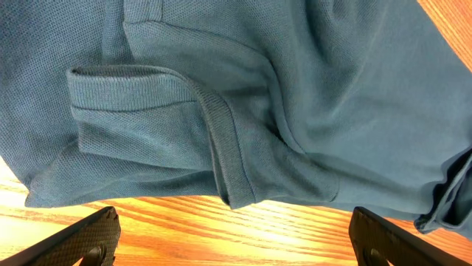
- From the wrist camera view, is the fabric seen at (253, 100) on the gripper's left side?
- Nope
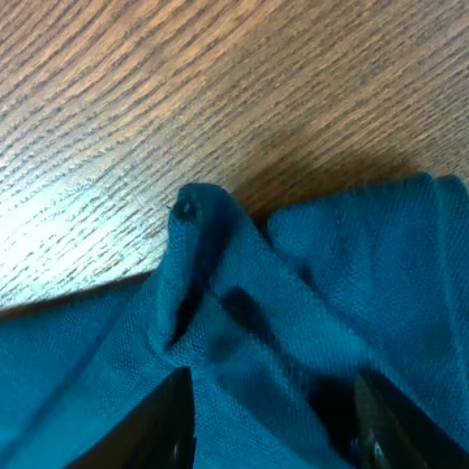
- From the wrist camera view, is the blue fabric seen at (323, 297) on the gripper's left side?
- Nope
